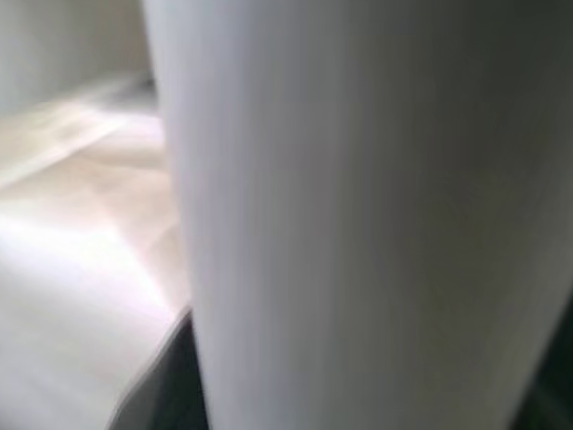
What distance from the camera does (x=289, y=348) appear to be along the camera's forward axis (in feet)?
0.202

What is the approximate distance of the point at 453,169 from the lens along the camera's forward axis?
0.049 m

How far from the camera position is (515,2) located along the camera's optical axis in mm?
43

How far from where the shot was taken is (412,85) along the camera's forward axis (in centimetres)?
4.6

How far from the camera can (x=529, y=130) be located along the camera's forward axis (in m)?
0.049

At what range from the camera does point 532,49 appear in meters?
0.045

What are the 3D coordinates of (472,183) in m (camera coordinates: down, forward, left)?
(-0.004, 0.050, -0.022)

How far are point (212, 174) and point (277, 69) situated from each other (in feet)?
0.059

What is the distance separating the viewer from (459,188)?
0.050 meters

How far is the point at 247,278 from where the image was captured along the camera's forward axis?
0.061 meters

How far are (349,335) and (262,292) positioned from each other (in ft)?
0.043

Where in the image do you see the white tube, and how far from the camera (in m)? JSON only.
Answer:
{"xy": [364, 220], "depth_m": 0.052}

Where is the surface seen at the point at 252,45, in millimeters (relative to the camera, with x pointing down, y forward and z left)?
(-20, 50, 4)
